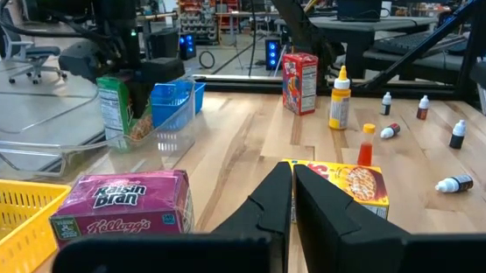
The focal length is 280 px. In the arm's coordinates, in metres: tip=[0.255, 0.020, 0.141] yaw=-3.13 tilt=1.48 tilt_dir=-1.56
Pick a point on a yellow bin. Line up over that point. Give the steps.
Yellow bin: at (21, 202)
Where the gripper would land: below the image
Error right in the image ≈ -0.300 m
Error up in the image ≈ 0.167 m
Image right, in the arm's axes = (cos(yaw), sin(yaw)) = (cos(-3.13), sin(-3.13)) = (-1.000, -0.012)
Image up, in the arm's axes = (-sin(yaw), cos(yaw)) = (0.012, -1.000)
Move = error right × image right + error up × image up = -0.300 × (-1.000, -0.012) + 0.167 × (0.012, -1.000) = (0.302, -0.163) m
Target = tip + move = (0.255, 0.020) + (0.302, -0.163) = (0.557, -0.143) m
Length of the move = √(0.302² + (-0.163)²) = 0.343 m
Already lined up (within 0.02 m)? 0.343 ≥ 0.02, so no
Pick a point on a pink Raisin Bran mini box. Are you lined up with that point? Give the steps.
Pink Raisin Bran mini box: at (137, 202)
Where the gripper would land: below the image
Error right in the image ≈ -0.092 m
Error up in the image ≈ 0.049 m
Image right, in the arm's axes = (cos(yaw), sin(yaw)) = (cos(-3.13), sin(-3.13)) = (-1.000, -0.012)
Image up, in the arm's axes = (-sin(yaw), cos(yaw)) = (0.012, -1.000)
Move = error right × image right + error up × image up = -0.092 × (-1.000, -0.012) + 0.049 × (0.012, -1.000) = (0.093, -0.048) m
Target = tip + move = (0.255, 0.020) + (0.093, -0.048) = (0.348, -0.028) m
Length of the move = √(0.093² + (-0.048)²) = 0.105 m
Lined up (within 0.02 m)? 0.105 ≥ 0.02, so no
